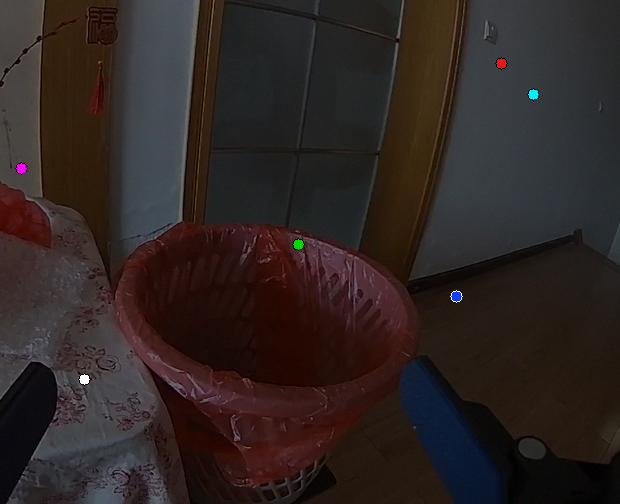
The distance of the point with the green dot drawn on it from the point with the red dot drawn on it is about 1639 millimeters.
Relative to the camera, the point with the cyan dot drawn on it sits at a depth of 1858 millimeters.
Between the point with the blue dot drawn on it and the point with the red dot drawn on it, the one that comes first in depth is the point with the red dot drawn on it.
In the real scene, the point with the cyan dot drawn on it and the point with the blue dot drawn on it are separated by 1136 millimeters, point to point.
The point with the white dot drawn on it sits 247 millimeters from the camera.
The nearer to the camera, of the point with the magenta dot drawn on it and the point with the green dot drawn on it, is the point with the green dot drawn on it.
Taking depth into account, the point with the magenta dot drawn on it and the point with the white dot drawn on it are 757 millimeters apart.
